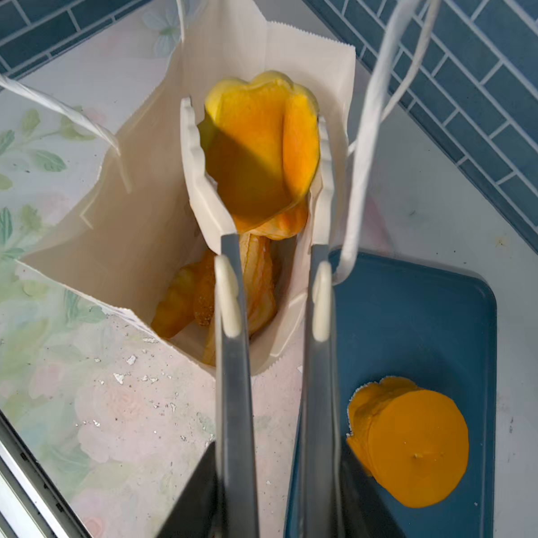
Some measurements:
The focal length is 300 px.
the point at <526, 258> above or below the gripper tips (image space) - above
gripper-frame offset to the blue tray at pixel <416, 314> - 21.4 centimetres right, then 15.3 centimetres down, then 31.4 centimetres forward
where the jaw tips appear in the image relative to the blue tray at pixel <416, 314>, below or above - below
